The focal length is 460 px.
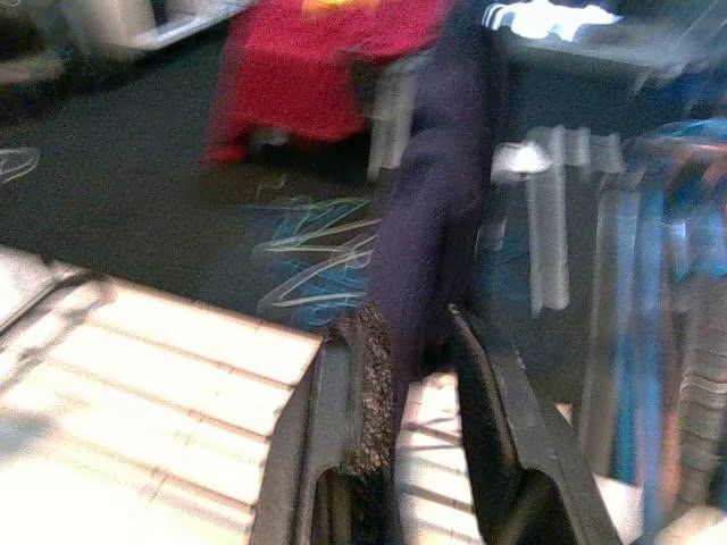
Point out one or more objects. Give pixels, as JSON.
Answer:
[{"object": "dark cloth", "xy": [439, 226]}]

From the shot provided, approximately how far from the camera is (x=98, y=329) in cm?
101.2

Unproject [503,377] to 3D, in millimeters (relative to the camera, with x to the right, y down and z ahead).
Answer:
(25, 19, 83)

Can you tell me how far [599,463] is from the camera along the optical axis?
0.857 metres

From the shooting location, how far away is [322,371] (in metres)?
0.081

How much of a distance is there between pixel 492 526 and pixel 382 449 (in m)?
0.022

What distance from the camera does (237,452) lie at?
32.78 inches

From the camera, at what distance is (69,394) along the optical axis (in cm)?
89.5

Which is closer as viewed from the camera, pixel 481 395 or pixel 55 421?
pixel 481 395

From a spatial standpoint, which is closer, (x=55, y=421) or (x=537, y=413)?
(x=537, y=413)

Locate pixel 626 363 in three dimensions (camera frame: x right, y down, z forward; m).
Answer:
(0.566, 0.204, 1.003)

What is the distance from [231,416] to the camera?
88.3cm

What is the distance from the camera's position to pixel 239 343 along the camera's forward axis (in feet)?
3.303

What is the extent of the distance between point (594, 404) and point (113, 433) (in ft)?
3.041

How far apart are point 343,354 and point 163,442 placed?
2.908 ft

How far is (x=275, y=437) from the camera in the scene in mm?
77

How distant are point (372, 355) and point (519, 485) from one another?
0.101ft

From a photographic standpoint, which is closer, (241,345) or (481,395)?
(481,395)
